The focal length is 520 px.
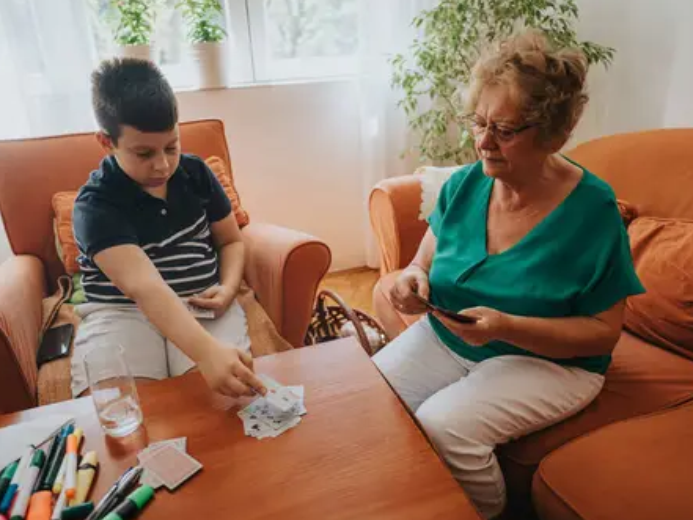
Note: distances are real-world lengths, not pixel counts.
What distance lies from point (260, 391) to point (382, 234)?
0.93 metres

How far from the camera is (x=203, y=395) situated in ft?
3.31

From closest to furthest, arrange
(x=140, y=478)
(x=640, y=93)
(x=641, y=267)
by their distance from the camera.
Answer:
(x=140, y=478), (x=641, y=267), (x=640, y=93)

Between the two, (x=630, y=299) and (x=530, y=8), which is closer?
(x=630, y=299)

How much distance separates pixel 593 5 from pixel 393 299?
5.83ft

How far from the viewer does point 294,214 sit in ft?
9.06

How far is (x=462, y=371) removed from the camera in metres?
1.19

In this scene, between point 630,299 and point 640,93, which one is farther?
point 640,93

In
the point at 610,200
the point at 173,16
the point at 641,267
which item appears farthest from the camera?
the point at 173,16

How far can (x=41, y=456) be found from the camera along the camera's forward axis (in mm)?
833

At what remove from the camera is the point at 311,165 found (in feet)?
8.83

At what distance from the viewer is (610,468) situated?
0.91 m

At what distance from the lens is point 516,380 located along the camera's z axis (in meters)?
1.06

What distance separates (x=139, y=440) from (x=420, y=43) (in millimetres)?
2136

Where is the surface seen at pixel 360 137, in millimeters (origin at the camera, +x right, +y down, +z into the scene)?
(74, -630, 2687)

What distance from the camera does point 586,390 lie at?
107 centimetres

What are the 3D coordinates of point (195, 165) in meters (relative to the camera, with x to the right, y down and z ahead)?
(-0.42, -0.26, 1.46)

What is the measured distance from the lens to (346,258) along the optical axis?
2956 millimetres

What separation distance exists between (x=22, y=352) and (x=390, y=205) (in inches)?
42.3

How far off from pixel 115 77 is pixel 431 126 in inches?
67.4

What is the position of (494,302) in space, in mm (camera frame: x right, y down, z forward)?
(319, 91, 1122)

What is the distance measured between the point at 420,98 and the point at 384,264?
112cm

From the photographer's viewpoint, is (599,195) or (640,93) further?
(640,93)
